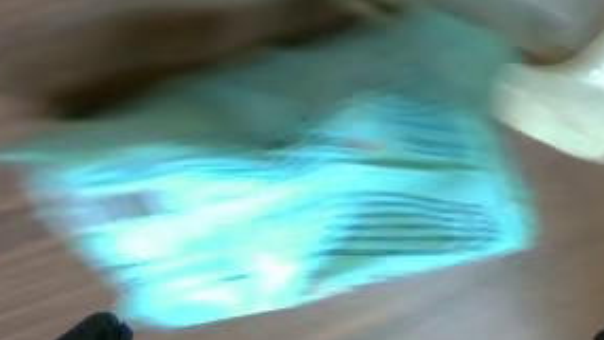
Find how much deeper the point at [144, 330] is than the point at [414, 117] in this image. Measure in centimeters.
=> 8.2 centimetres.
Which is nearest the camera out of the point at [465, 39] and the point at [91, 248]?
=> The point at [465, 39].
Does the point at [393, 315] appear deeper in the image than the point at [189, 123]? (yes/no)
=> Yes.
In this picture, how far from the camera is the point at [347, 100] (centimeters)?
=> 15.5 centimetres.
